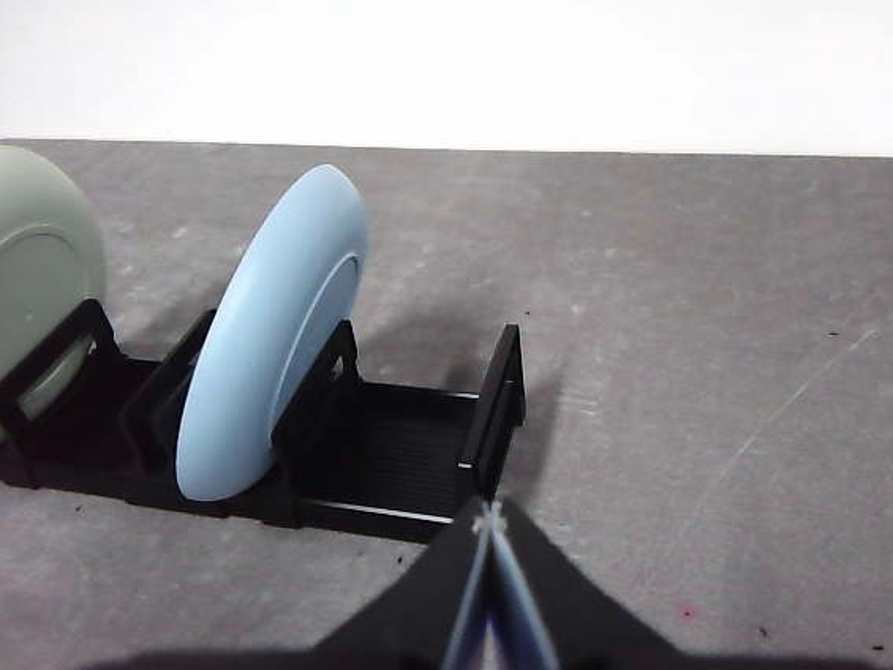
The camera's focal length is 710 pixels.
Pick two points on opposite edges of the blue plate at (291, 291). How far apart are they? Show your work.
Actual span ≈ 17.9 cm
Opposite edges: (187, 496), (349, 182)
Apparent span = √((349 - 187)² + (496 - 182)²) = 353 px
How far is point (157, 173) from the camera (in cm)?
80.1
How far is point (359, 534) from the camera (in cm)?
41.9
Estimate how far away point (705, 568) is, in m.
0.385
